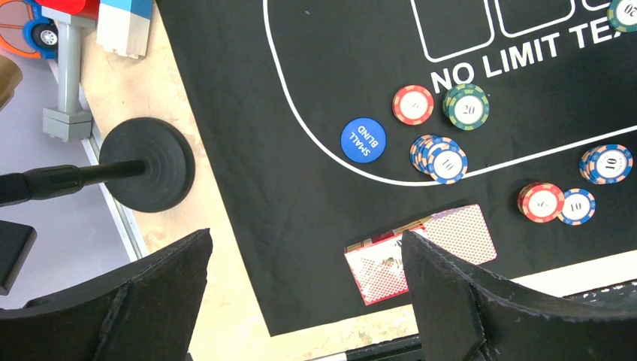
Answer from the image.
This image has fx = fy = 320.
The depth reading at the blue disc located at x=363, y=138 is 34.9 centimeters.
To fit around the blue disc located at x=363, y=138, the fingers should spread 4.8 centimeters.
